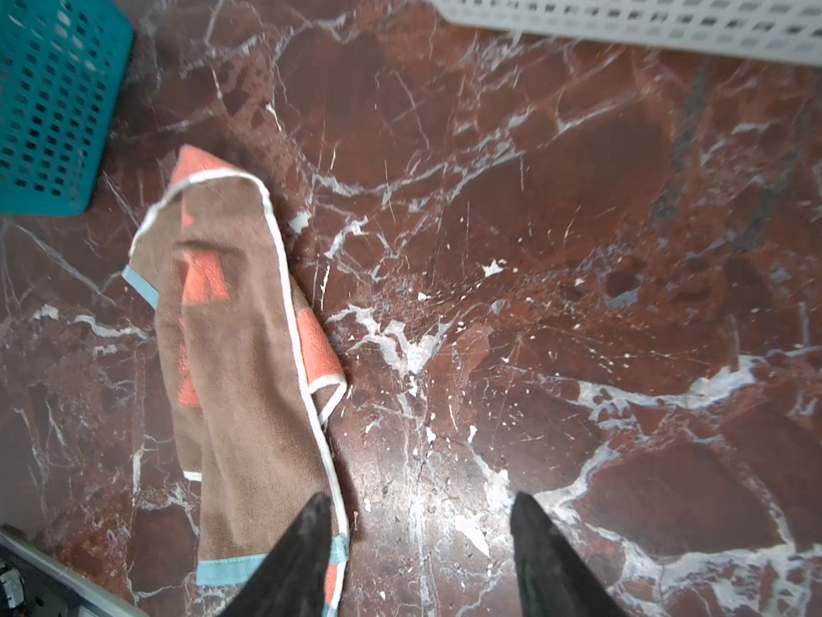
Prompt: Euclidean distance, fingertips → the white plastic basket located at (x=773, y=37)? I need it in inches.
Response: approx. 9.6 inches

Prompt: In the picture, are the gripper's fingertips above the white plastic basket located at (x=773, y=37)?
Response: no

